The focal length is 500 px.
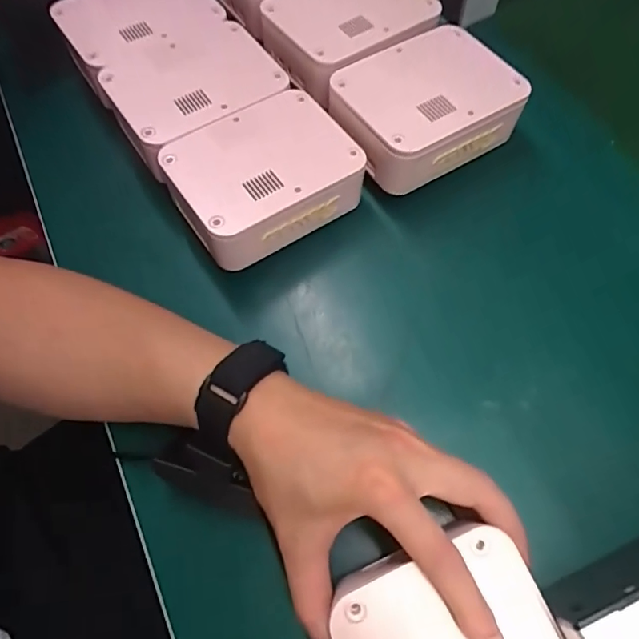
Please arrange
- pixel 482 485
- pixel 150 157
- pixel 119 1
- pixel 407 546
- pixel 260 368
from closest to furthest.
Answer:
1. pixel 407 546
2. pixel 482 485
3. pixel 260 368
4. pixel 150 157
5. pixel 119 1

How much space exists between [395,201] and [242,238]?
13.3cm

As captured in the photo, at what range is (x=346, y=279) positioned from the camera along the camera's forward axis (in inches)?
17.61

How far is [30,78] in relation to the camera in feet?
1.707

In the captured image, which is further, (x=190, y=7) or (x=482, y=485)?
(x=190, y=7)

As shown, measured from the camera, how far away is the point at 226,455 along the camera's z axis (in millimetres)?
283

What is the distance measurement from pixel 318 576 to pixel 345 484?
0.053 metres

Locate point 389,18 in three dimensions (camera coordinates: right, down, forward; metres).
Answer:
(0.056, -0.241, 0.403)

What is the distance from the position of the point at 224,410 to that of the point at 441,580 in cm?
13.5

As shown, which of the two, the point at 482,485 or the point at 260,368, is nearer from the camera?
the point at 482,485

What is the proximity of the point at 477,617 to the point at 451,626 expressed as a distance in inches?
0.72

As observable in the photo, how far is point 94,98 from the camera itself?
0.453m

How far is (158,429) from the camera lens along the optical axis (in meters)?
0.323

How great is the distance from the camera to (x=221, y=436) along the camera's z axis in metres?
0.279

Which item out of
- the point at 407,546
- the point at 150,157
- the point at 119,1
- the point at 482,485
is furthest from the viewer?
the point at 119,1

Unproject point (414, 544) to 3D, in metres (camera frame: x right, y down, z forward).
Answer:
(0.043, 0.103, 0.229)

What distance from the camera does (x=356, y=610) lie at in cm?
23.7

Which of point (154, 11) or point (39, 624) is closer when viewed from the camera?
point (39, 624)

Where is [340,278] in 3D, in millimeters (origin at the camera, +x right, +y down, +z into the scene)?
(19, -37, 447)

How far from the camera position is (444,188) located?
1.296 ft

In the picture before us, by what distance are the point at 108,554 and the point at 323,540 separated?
0.823 feet

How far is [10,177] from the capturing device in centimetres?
62.8

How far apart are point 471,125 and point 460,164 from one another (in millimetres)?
37
